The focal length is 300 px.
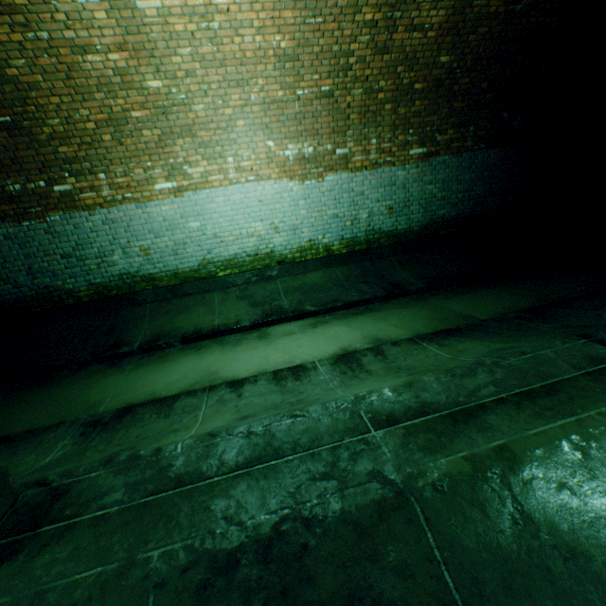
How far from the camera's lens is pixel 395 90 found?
18.4ft

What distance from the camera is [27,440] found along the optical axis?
292cm

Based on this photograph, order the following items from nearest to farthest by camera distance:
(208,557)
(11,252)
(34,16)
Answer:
(208,557), (34,16), (11,252)

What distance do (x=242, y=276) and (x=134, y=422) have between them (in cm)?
366

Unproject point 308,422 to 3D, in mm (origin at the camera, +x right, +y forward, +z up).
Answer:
(36, 2100, -830)

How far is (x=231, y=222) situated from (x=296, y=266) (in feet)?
5.09

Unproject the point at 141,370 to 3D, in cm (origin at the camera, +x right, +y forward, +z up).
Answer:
(-227, 427, -95)

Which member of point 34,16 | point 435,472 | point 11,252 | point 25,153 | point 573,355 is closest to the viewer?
point 435,472

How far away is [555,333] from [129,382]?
5013 millimetres

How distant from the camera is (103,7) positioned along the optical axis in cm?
381

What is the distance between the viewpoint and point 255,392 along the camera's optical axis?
3107mm

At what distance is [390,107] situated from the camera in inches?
227

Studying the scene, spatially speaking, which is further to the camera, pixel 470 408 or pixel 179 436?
pixel 179 436

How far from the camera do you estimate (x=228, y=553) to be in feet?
4.55

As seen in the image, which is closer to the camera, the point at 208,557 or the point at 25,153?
the point at 208,557

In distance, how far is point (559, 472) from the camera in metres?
1.58

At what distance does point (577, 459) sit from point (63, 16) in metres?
6.66

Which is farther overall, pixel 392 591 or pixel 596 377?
pixel 596 377

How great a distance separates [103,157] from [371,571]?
20.9 ft

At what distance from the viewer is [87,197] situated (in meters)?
5.25

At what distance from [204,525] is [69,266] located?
227 inches

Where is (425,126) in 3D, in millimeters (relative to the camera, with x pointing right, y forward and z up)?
(2464, 6090, 3549)

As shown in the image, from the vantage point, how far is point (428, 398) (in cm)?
216
